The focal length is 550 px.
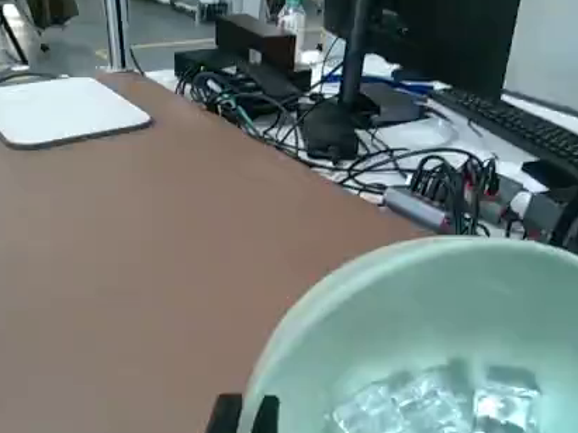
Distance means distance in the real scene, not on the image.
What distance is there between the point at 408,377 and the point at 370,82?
115.5 cm

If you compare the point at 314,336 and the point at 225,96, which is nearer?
the point at 314,336

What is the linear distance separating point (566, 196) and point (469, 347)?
2.120 feet

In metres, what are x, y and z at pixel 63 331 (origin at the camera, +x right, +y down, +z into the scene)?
(-0.203, 0.103, 0.482)

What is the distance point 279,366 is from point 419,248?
0.156ft

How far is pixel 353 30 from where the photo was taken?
103.6cm

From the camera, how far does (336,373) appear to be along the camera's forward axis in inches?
6.49

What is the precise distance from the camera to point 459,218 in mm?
709

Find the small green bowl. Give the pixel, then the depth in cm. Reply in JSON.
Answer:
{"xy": [471, 381], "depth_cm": 17.1}

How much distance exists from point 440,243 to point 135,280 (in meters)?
0.463

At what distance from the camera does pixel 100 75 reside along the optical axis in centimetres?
117.4

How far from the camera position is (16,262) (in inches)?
22.34

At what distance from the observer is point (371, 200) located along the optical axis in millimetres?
783

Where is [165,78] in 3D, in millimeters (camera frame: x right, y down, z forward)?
(-271, -302, 1207)

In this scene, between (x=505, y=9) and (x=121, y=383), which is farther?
(x=505, y=9)

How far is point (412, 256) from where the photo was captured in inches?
5.53

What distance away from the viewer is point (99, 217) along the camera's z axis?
664 millimetres

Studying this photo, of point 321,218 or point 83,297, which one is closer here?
point 83,297
